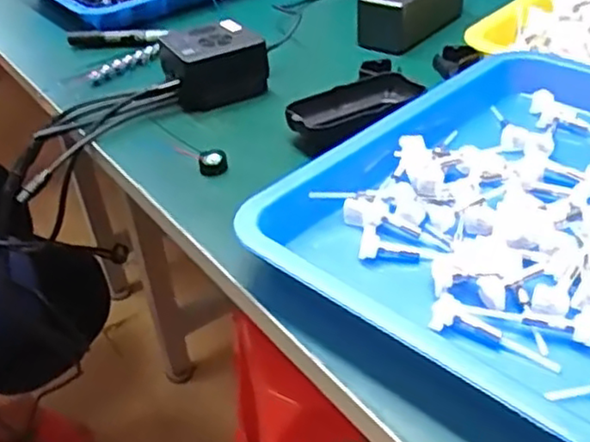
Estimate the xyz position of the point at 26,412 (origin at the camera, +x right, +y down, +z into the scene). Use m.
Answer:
(-0.407, 0.290, 1.012)

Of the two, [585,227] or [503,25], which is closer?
[585,227]

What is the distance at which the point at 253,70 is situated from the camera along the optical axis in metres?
0.60

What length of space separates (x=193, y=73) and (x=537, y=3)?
0.34 m

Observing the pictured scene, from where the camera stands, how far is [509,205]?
1.382 ft

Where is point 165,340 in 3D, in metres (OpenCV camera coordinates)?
(-0.247, 0.228, 1.283)

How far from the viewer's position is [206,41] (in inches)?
23.43

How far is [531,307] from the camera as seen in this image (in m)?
0.36

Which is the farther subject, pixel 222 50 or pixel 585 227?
pixel 222 50

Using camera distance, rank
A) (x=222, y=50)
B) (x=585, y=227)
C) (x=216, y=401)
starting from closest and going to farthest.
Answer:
(x=585, y=227)
(x=222, y=50)
(x=216, y=401)

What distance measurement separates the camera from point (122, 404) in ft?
4.33

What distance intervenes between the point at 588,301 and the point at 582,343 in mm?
26

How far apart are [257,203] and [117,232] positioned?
1082 mm

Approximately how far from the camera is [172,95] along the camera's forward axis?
60.6cm

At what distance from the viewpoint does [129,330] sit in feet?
4.73

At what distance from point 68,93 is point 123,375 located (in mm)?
862

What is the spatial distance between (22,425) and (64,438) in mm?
208

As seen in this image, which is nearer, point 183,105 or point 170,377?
point 183,105

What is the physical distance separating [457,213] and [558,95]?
0.18 m

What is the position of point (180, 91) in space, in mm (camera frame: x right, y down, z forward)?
(-101, -113, 596)

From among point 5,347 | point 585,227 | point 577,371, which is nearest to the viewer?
point 577,371

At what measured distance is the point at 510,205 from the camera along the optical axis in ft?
1.38

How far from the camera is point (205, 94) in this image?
1.893 ft
